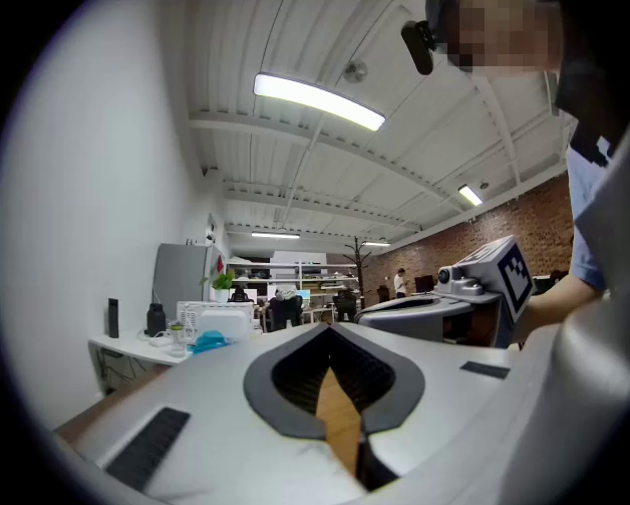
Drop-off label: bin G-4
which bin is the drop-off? The drop-off is bin G-4.
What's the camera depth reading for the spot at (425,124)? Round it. 4 ft
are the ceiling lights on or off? On.
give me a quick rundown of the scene Wide fisheye view across a white table in an open office or workshop with a white beamed ceiling and a brick wall. Dark gripper jaws sit in the foreground, and a person with a pixelated face is at the right next to a device with a black and white marker on it. Desks, shelving and another person are further back.
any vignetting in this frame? Yes, dark corners from the fisheye lens.
